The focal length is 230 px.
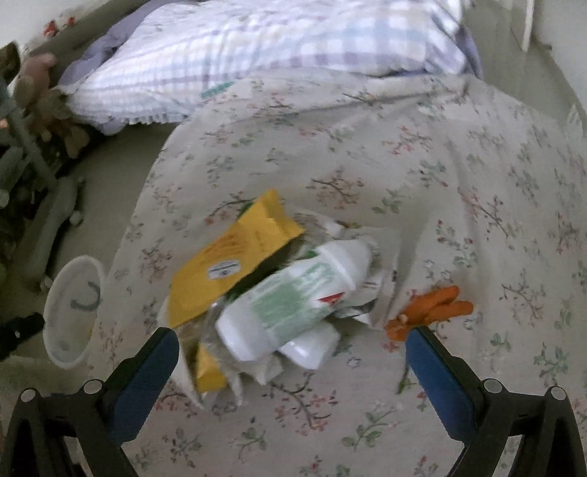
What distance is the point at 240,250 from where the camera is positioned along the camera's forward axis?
0.566 ft

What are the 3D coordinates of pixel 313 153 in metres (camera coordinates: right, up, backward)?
(0.024, 0.095, -0.252)

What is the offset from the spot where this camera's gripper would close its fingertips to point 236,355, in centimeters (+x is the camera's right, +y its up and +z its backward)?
(-3.2, -2.7, 0.0)

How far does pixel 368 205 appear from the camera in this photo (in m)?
0.212

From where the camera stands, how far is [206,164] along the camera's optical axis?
0.921 ft

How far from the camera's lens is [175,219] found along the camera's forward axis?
0.847 feet

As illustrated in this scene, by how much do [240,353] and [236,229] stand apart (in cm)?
9.6

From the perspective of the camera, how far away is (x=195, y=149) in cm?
29.9

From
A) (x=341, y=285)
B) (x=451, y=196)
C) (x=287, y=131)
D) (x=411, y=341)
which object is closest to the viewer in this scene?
(x=411, y=341)

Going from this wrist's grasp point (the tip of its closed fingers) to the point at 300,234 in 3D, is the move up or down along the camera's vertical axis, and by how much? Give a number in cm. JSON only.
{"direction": "up", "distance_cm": 4.2}

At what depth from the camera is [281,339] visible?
13.4 cm

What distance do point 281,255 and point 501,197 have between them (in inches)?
9.01

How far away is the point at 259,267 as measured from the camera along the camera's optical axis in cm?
16.8

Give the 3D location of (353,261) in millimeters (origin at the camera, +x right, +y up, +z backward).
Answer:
(38, -12, -147)

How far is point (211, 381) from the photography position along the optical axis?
0.142 metres

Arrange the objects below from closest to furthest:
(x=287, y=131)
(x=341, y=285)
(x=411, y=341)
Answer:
(x=411, y=341) → (x=341, y=285) → (x=287, y=131)

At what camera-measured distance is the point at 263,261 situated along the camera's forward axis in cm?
16.8

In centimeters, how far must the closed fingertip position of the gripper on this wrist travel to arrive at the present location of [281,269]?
3.5

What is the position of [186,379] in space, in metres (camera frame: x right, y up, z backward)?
(-0.074, -0.097, -0.146)

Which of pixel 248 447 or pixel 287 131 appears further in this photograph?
pixel 287 131

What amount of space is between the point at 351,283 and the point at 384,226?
3.16 inches

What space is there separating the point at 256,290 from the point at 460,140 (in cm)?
26.8

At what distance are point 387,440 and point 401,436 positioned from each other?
0.010 meters

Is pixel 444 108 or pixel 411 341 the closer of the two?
pixel 411 341

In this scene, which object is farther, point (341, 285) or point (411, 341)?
point (341, 285)

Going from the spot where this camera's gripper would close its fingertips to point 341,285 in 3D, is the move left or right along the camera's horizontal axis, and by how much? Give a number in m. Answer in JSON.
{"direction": "right", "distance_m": 0.028}

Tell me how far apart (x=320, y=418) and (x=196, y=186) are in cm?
26.4
